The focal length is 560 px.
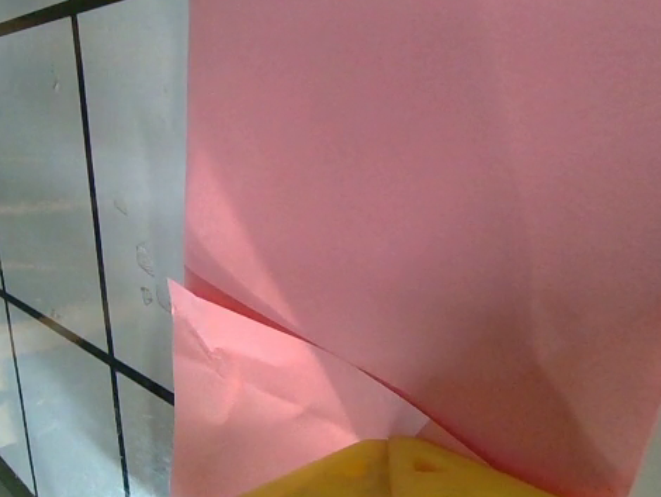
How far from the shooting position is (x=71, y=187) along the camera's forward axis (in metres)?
0.174

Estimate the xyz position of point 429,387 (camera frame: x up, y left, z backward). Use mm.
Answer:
(-22, -16, -86)

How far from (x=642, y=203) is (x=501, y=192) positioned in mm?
18

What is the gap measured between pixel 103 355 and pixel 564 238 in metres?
0.154

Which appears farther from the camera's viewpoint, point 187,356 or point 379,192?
point 187,356

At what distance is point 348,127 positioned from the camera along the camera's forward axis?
0.293ft

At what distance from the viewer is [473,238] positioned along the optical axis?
0.076 m

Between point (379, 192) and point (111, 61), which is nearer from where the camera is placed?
point (379, 192)

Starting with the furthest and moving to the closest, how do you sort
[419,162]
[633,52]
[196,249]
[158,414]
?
[158,414] > [196,249] > [419,162] > [633,52]

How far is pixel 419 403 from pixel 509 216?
0.035 m

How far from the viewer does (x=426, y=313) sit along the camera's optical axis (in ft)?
0.275

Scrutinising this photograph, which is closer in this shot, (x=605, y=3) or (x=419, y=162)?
(x=605, y=3)

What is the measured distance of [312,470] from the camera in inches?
3.07

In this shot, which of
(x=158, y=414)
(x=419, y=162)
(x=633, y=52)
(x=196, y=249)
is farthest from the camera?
(x=158, y=414)

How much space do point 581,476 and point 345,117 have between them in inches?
2.46

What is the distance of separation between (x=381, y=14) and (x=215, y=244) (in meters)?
0.061

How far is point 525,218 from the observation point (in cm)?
7.0

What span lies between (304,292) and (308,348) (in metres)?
0.011

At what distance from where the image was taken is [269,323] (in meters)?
0.112

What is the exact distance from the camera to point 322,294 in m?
0.099

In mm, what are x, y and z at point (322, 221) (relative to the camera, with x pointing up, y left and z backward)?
(5, 1, -97)

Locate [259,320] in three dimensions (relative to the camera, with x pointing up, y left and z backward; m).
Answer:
(-0.015, 0.014, -0.114)

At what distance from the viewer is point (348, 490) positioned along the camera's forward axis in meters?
0.071
